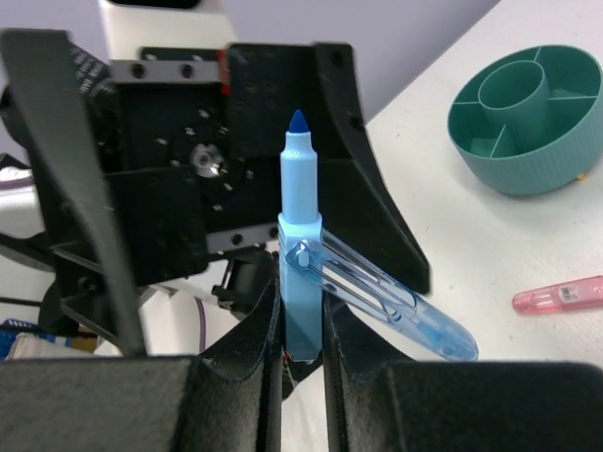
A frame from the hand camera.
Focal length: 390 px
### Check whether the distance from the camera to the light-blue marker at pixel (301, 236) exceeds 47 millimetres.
Yes.

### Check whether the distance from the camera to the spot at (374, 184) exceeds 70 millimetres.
Yes.

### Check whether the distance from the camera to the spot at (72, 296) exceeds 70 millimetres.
Yes.

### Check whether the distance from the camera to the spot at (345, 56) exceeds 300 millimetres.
No.

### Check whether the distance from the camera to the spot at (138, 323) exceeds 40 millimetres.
Yes.

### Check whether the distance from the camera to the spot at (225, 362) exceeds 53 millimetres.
Yes.

